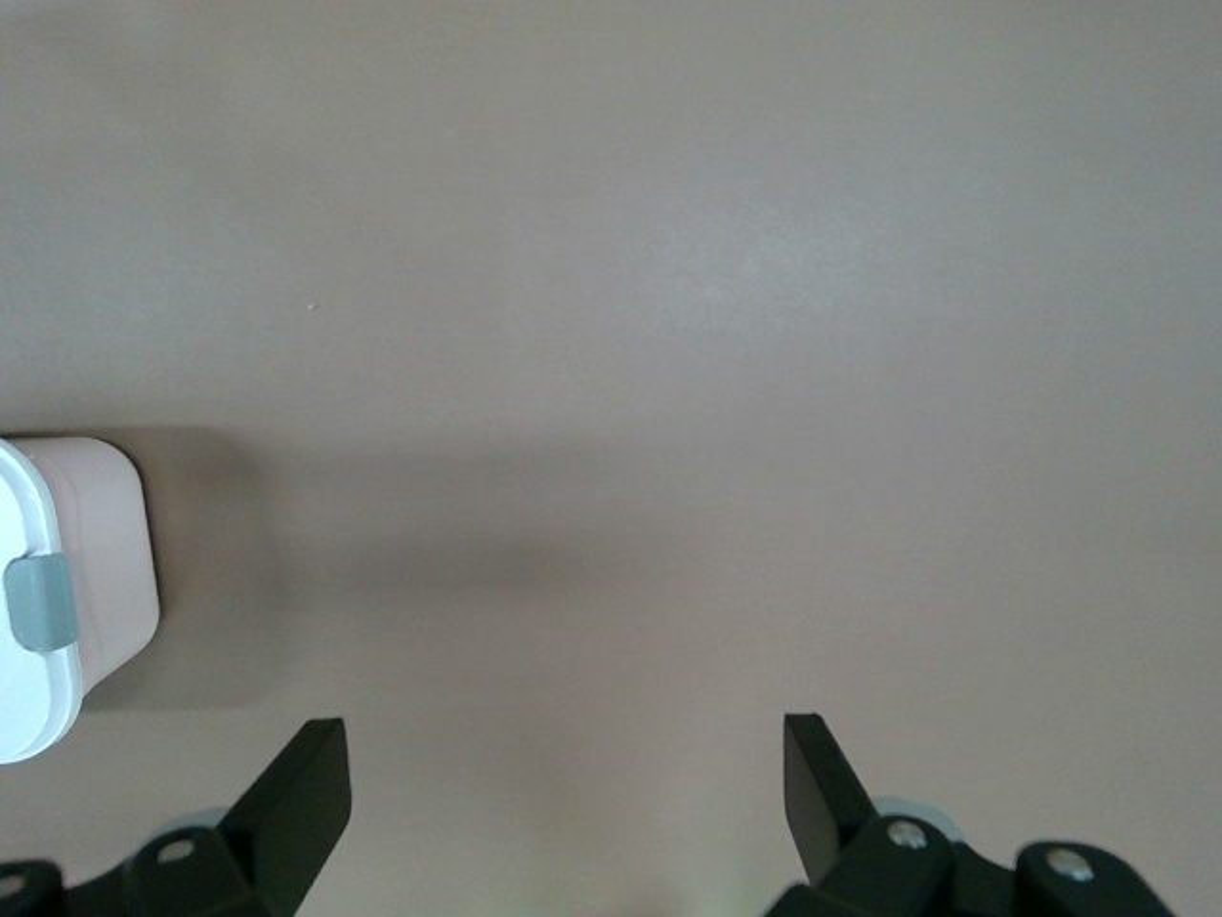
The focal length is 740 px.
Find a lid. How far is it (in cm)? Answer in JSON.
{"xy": [41, 663], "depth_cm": 49.3}
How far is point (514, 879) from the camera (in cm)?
68.1
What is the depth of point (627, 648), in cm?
63.9
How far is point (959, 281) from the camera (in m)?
0.579
